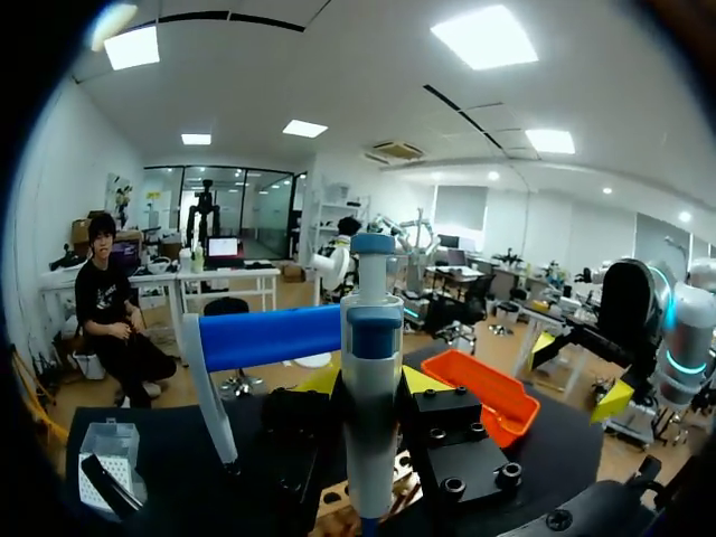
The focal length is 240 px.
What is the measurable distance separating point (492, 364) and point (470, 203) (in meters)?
4.430

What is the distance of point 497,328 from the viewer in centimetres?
288.0

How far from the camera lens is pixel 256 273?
5.173 ft

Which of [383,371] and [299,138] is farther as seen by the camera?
[299,138]

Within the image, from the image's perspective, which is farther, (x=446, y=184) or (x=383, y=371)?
(x=446, y=184)

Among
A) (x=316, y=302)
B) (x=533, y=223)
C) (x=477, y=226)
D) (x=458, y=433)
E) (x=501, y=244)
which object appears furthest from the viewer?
(x=477, y=226)

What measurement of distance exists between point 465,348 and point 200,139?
17.386ft

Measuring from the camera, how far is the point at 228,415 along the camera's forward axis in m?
0.369

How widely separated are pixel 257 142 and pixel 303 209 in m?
1.781

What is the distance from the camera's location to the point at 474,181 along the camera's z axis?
4.682 meters

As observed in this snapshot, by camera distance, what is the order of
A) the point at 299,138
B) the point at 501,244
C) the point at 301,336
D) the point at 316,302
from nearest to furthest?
the point at 301,336, the point at 316,302, the point at 299,138, the point at 501,244

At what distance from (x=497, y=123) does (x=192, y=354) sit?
3192mm

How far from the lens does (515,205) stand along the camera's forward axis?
14.309ft

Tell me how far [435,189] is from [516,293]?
13.914ft

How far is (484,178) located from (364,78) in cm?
354.0

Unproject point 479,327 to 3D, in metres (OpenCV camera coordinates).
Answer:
(1.506, 0.639, 2.957)

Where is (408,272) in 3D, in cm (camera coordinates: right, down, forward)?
(53.4, -10.7, 315.2)

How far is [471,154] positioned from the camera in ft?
11.087

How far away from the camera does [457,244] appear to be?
5501 mm

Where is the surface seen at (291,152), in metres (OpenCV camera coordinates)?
(-1.676, -2.766, 4.414)

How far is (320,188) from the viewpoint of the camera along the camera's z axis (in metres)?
4.579

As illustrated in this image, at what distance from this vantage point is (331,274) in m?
1.719

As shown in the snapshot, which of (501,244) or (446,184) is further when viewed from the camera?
(446,184)
